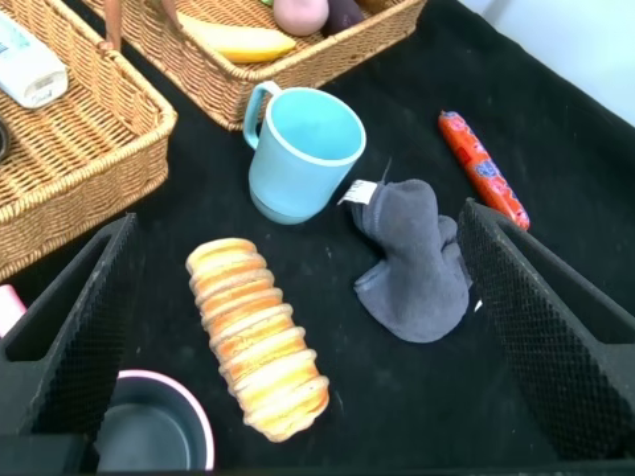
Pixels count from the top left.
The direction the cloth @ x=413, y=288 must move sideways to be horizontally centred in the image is left.
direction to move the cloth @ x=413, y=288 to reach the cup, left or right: left
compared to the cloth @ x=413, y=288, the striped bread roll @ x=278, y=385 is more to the left in this shot.
